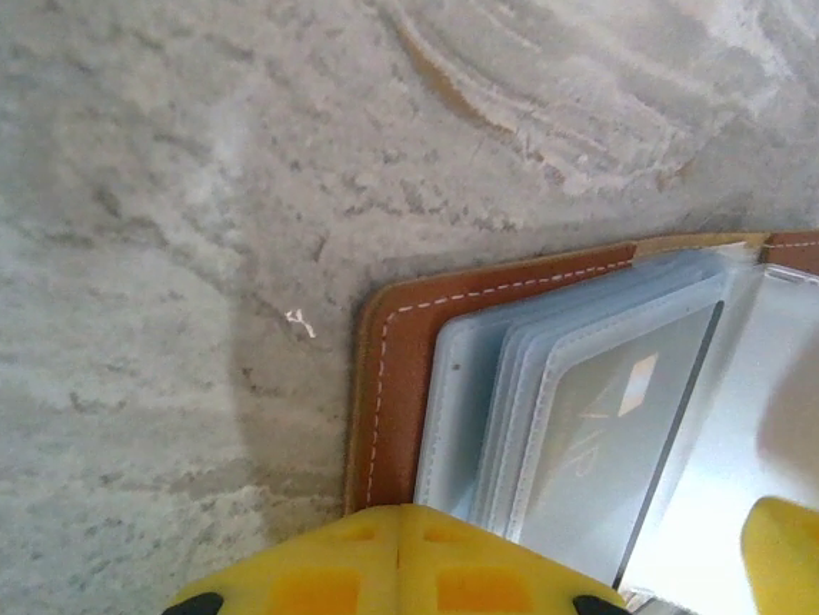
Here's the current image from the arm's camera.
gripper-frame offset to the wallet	Right by 0.034 m, then up by 0.019 m, then forward by 0.012 m
